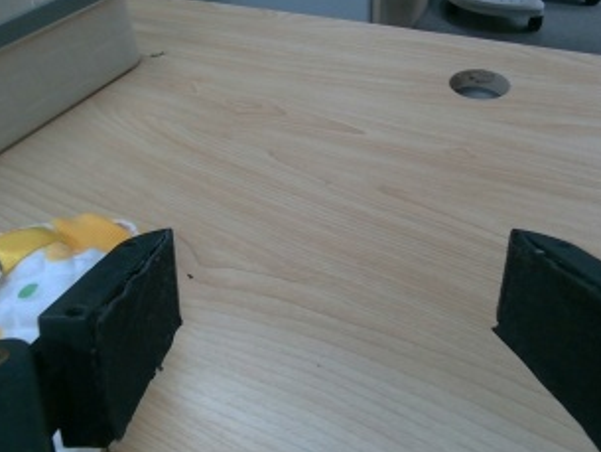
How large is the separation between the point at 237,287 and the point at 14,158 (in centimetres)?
24.7

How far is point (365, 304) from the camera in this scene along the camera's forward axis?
0.753 feet

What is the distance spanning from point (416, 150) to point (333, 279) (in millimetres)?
127

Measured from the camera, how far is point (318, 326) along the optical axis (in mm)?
224

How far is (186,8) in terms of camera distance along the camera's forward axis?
550mm

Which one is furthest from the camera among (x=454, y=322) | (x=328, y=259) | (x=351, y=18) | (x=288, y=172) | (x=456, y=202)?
(x=351, y=18)

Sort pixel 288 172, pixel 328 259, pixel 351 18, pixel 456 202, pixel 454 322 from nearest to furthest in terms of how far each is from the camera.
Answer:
1. pixel 454 322
2. pixel 328 259
3. pixel 456 202
4. pixel 288 172
5. pixel 351 18

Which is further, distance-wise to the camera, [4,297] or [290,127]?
[290,127]

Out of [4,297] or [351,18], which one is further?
[351,18]

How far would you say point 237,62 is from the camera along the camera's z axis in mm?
433

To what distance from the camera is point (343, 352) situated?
0.21 meters

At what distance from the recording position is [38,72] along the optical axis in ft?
1.17

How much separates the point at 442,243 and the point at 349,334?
0.08 m

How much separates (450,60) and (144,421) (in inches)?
14.89

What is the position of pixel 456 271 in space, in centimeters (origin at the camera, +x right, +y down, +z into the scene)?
(8.7, 2.5, 23.8)

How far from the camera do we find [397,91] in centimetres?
36.8

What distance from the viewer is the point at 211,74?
421mm

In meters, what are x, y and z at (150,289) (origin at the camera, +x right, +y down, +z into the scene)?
(-0.028, 0.012, 0.080)

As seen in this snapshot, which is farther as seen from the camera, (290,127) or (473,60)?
(473,60)

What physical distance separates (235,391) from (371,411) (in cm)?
6.4

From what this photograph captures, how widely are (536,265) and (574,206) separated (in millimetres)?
221

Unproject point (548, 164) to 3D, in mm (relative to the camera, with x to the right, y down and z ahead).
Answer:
(169, -42, 290)

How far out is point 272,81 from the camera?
40.0 centimetres
